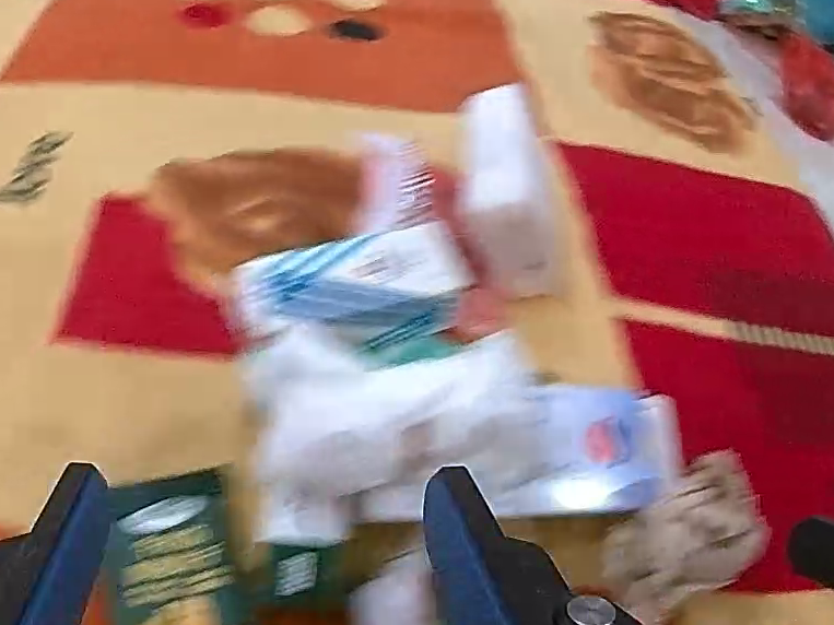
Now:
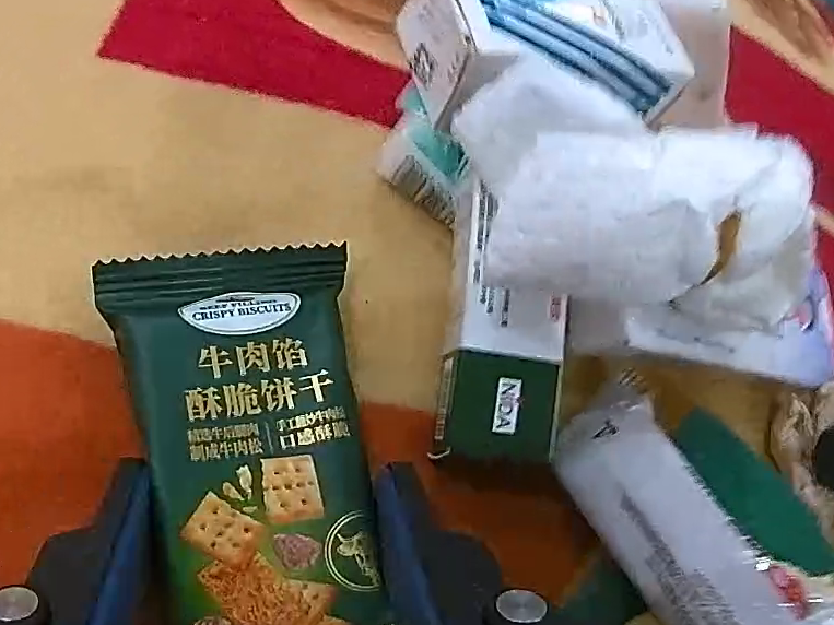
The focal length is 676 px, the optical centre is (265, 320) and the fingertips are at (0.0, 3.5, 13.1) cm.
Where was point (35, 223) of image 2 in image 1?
[22, 460]
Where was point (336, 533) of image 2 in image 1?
out of view
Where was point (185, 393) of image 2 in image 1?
[122, 569]
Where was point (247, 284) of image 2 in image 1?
[159, 499]
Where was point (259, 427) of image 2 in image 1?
[171, 583]
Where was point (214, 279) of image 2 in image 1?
[138, 499]
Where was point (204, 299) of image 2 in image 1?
[133, 513]
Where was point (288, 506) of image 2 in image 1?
out of view
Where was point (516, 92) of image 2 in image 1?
[280, 357]
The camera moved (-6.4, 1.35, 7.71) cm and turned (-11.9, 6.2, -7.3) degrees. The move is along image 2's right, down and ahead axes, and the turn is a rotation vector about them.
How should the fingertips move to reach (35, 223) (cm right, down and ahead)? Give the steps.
Match in image 1: (22, 460)
Lens distortion: too large to triangulate
Depth ≈ 14.7 cm
Right of the camera ≈ -5.3 cm
Down from the camera ≈ -2.2 cm
Offset = (right, down, depth) − fingertips = (-5.3, -2.2, 14.7) − (0.0, 3.5, 13.1) = (-5.3, -5.7, 1.6) cm
Would the fingertips close on that exact spot? no
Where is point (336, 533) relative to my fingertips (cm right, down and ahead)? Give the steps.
Match in image 1: out of view, so can't triangulate
Depth ≈ 11.4 cm
Right of the camera = (x − centre x) × depth ÷ focal length = (336 − 265) × 11.4 ÷ 676 = 1.2 cm
Down from the camera = (y − centre y) × depth ÷ focal length = (533 − 320) × 11.4 ÷ 676 = 3.6 cm
Offset = (right, down, depth) − fingertips = (1.2, 3.6, 11.4) − (0.0, 3.5, 13.1) = (1.2, 0.1, -1.7) cm
Would the fingertips close on that exact spot? yes
